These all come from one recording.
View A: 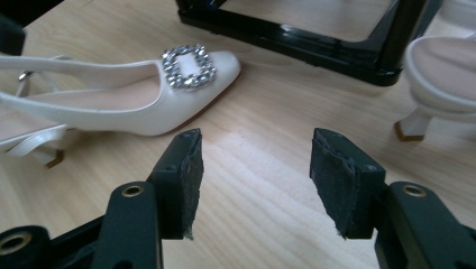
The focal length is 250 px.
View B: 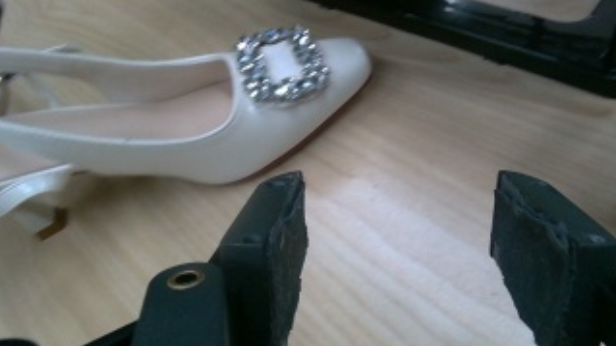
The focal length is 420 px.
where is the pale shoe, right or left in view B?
Left.
